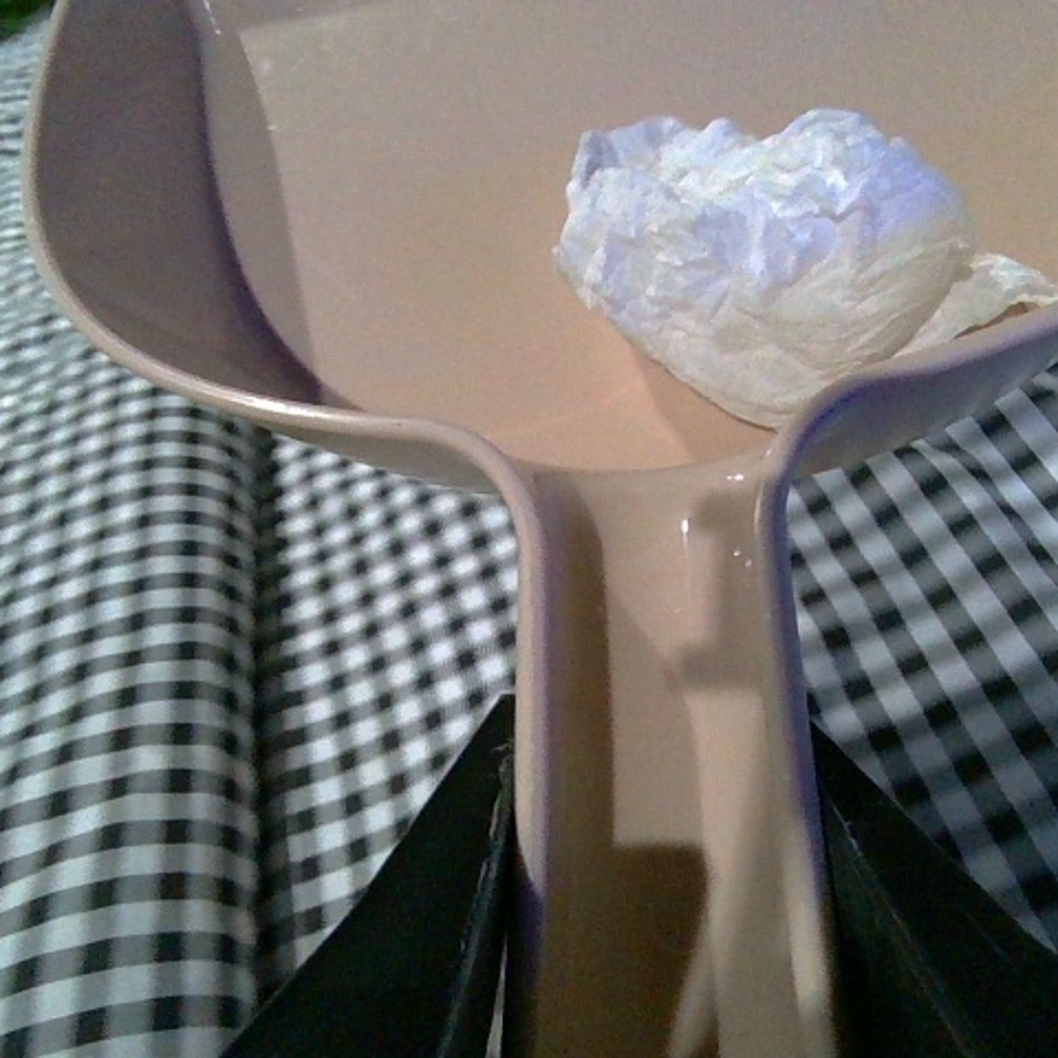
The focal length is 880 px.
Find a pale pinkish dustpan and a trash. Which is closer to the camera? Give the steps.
Pale pinkish dustpan: at (395, 199), depth ≈ 20.2 cm
Trash: at (768, 245), depth ≈ 13.8 cm
Compare the depths: 13.8 < 20.2
Closer: trash
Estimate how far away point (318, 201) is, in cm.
20.5
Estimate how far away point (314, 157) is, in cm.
20.9
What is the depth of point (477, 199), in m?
0.198
